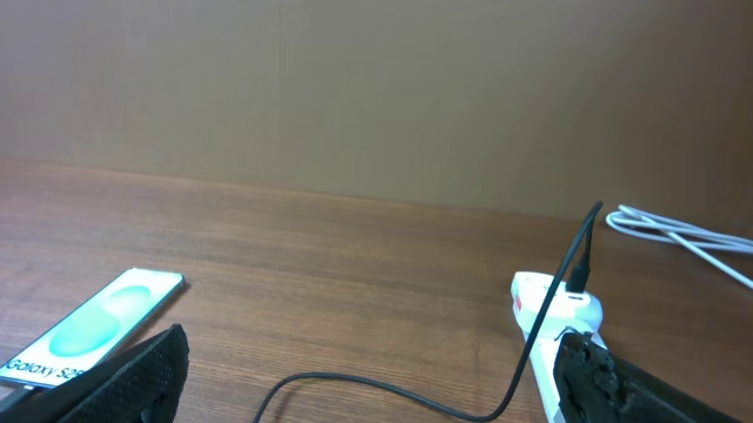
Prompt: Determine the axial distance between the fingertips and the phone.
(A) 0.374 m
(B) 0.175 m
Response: (B) 0.175 m

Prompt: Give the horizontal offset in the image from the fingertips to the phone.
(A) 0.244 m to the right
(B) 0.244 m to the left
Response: (B) 0.244 m to the left

